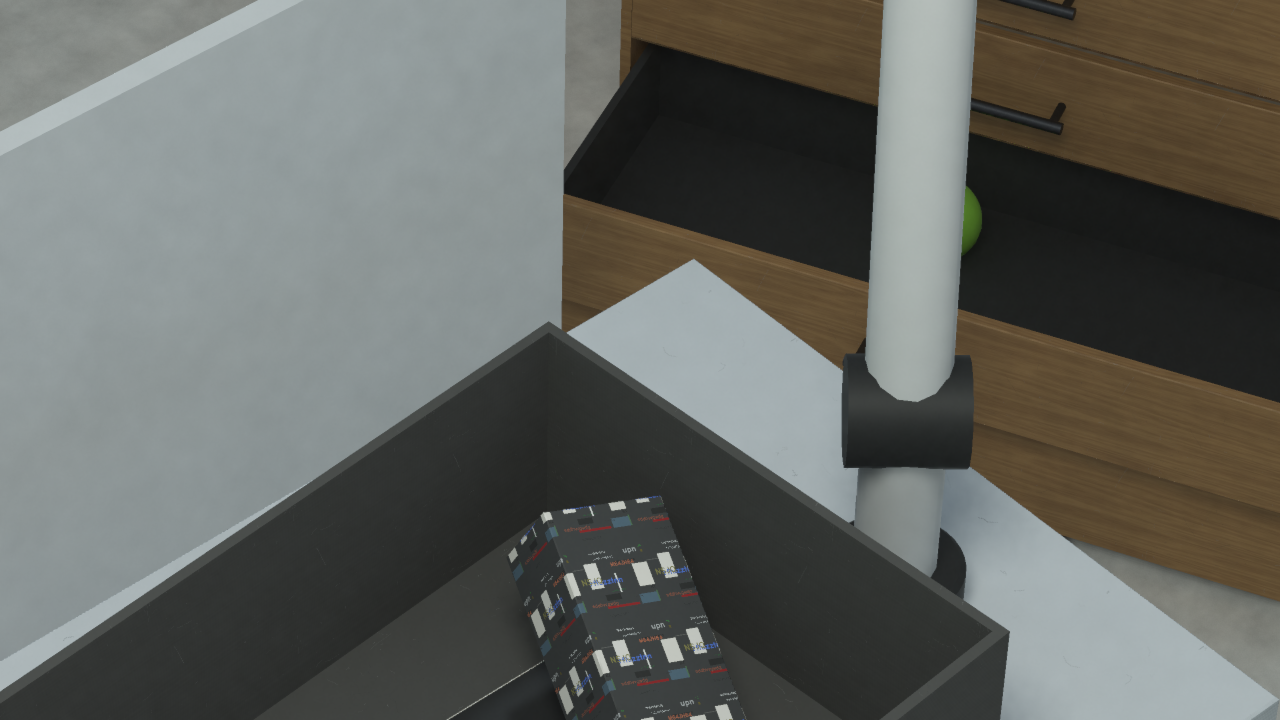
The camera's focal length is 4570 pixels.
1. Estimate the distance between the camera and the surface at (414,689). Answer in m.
The surface at (414,689) appears at a camera distance of 3.00 m.
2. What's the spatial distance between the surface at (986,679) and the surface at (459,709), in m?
The Euclidean distance from the surface at (986,679) to the surface at (459,709) measures 0.37 m.
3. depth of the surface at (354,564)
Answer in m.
The surface at (354,564) appears at a camera distance of 2.97 m.
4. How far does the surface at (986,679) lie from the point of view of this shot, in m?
The surface at (986,679) is at a depth of 2.83 m.
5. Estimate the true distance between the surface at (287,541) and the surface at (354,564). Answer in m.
The distance from the surface at (287,541) to the surface at (354,564) is 0.08 m.
